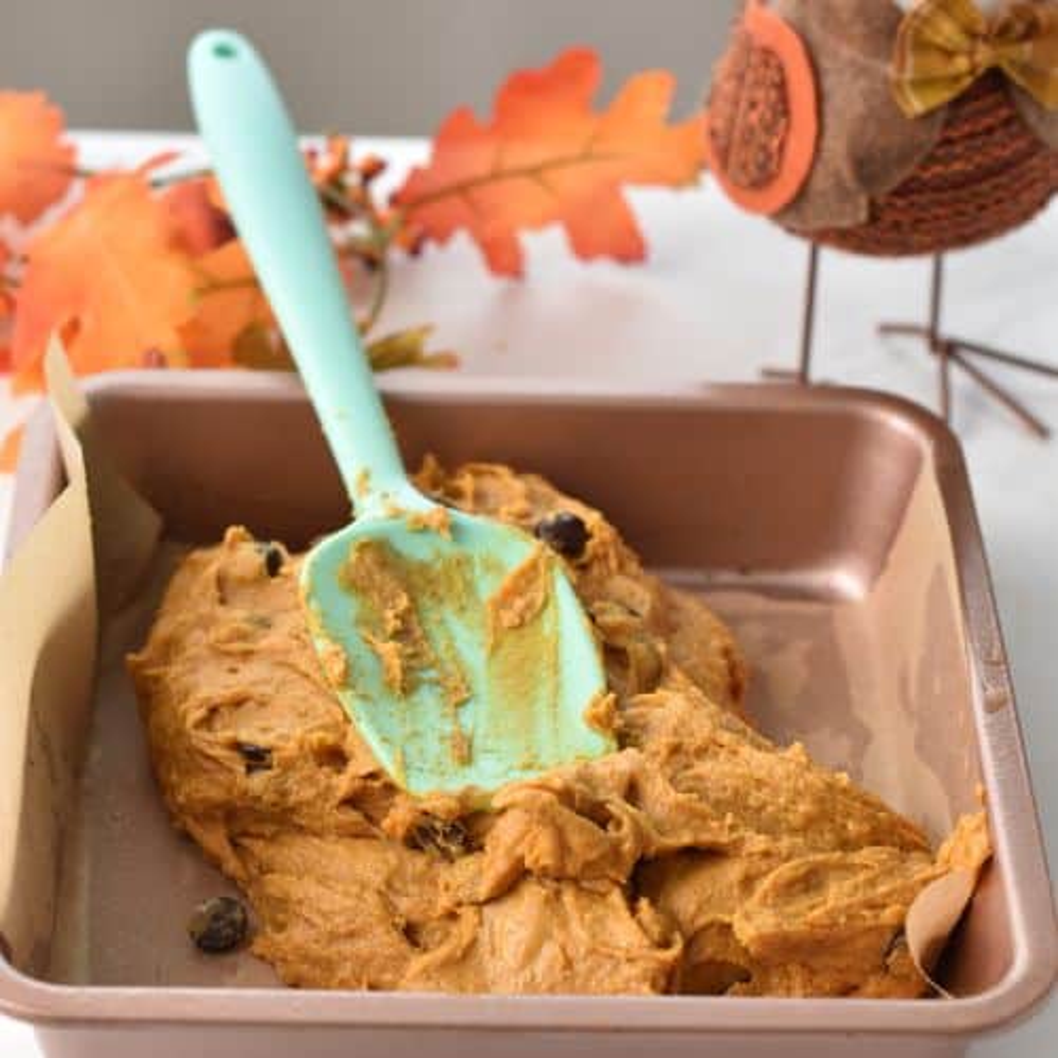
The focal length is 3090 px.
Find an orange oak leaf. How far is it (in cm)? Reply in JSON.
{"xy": [553, 163], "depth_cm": 88.8}
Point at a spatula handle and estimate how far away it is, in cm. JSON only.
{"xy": [290, 254], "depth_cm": 80.4}
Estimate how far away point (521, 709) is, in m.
0.740
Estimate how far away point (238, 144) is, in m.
0.808
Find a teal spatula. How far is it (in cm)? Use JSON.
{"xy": [405, 563], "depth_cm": 76.7}
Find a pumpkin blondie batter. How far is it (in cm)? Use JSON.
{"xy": [549, 843], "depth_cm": 68.8}
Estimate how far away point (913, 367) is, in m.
0.892
